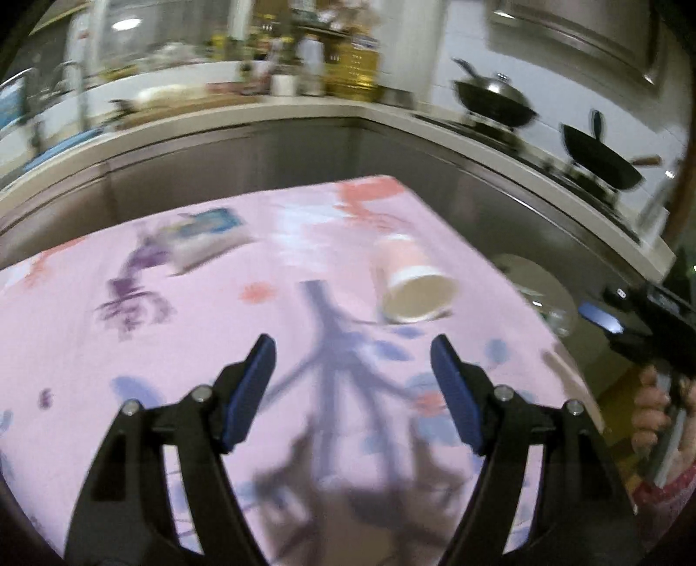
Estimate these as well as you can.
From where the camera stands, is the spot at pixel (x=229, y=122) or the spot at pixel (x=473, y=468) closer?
spot at pixel (x=473, y=468)
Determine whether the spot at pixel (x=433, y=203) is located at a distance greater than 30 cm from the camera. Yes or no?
Yes.
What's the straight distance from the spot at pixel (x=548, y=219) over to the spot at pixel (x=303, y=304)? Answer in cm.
57.5
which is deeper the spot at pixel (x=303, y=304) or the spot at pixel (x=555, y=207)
spot at pixel (x=555, y=207)
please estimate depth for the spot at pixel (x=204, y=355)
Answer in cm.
20.5
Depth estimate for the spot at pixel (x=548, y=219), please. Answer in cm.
49.1
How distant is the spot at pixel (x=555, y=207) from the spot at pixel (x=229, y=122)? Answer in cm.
77.6
